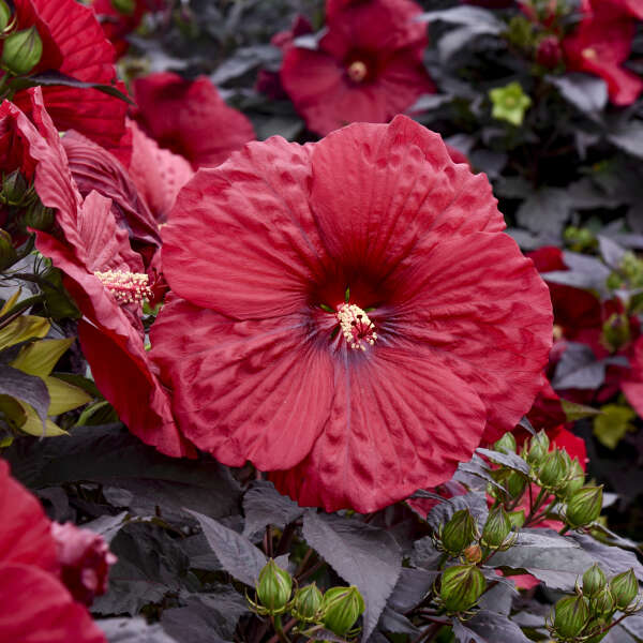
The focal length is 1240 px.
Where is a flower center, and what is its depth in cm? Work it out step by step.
Position in the image: (125, 285)
Endpoints: (94, 273), (151, 294)
Span in the image = √((151 − 94)² + (294 − 273)²) = 61 px
Physical span ≈ 3.1 cm
Distance = focal length × physical span ÷ span in the image = 1240 × 3.1 ÷ 61 = 63.0 cm
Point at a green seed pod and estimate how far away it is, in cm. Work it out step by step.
Position in the image: (273, 587)
Endpoints: (271, 558), (275, 613)
Span in the image = √((275 − 271)² + (613 − 558)²) = 55 px
Physical span ≈ 2.6 cm
Distance = focal length × physical span ÷ span in the image = 1240 × 2.6 ÷ 55 = 58.6 cm
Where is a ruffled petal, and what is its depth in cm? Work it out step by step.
Position in the image: (245, 235)
Endpoints: (215, 310), (282, 138)
Span in the image = √((282 − 215)² + (310 − 138)²) = 185 px
Physical span ≈ 9.3 cm
Distance = focal length × physical span ÷ span in the image = 1240 × 9.3 ÷ 185 = 62.3 cm
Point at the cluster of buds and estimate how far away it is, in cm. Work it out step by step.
Position in the image: (307, 601)
Endpoints: (255, 587), (359, 616)
Span in the image = √((359 − 255)² + (616 − 587)²) = 108 px
Physical span ≈ 5.1 cm
Distance = focal length × physical span ÷ span in the image = 1240 × 5.1 ÷ 108 = 58.6 cm
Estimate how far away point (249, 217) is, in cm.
62.0
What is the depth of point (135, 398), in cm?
59.8
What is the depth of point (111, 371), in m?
0.60
